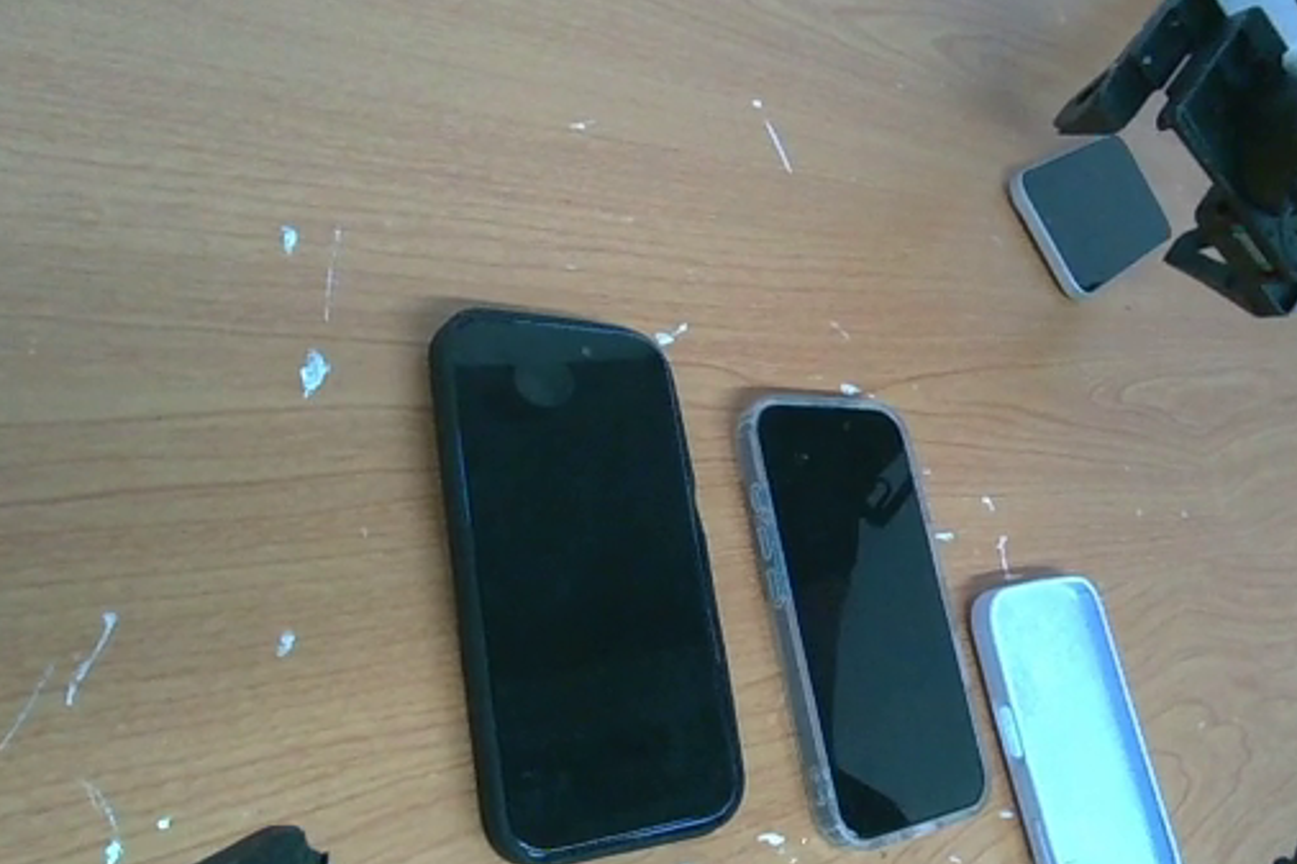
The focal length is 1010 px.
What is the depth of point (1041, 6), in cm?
59.8
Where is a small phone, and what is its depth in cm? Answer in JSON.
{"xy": [1090, 211], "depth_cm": 53.4}
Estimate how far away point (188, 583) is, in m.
0.225
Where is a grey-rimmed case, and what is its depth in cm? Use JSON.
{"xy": [816, 772], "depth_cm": 31.1}
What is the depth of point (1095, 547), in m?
0.455
